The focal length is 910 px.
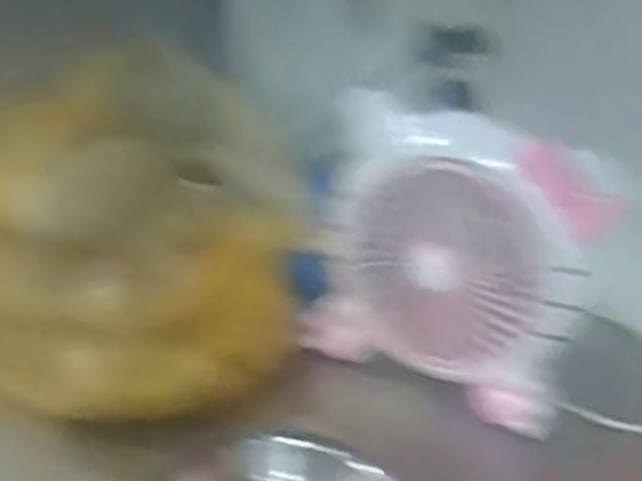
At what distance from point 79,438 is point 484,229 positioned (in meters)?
0.40

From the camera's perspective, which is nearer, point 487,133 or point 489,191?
point 489,191

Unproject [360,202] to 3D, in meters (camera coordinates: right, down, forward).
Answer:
(0.038, -0.036, 0.874)

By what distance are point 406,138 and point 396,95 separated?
0.24 m

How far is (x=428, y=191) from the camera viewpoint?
33.19 inches

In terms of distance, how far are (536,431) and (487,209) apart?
208 mm

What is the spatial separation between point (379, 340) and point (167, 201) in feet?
0.86

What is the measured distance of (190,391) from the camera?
833 millimetres

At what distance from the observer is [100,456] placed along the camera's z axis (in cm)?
80.6

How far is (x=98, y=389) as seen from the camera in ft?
2.68

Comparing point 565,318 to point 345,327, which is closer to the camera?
point 565,318

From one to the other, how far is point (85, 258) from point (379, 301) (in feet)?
0.91

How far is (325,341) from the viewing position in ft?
2.91

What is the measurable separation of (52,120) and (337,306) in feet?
1.03

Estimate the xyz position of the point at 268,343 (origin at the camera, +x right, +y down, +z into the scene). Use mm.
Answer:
(-48, 97, 852)

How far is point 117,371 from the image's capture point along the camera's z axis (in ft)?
2.62

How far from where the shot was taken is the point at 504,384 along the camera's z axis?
2.655 feet

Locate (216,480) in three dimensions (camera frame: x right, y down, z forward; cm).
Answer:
(-7.1, 16.3, 62.2)

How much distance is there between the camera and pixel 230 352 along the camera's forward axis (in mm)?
825

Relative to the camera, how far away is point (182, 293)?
778 millimetres

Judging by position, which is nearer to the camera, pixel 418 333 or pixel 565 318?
pixel 565 318
